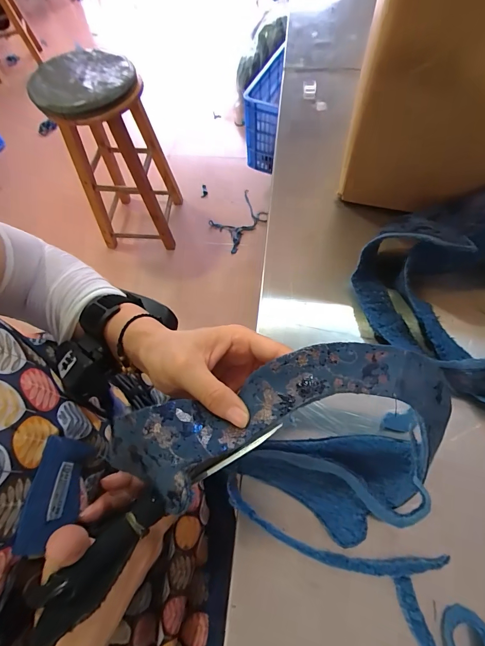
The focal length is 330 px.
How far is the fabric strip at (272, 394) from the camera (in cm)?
22.9
